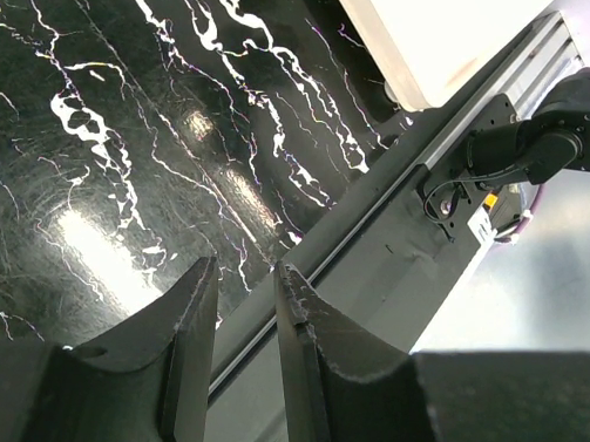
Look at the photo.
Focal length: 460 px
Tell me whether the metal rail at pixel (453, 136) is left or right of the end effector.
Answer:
Right
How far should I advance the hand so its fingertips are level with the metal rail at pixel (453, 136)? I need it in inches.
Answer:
12.0 inches
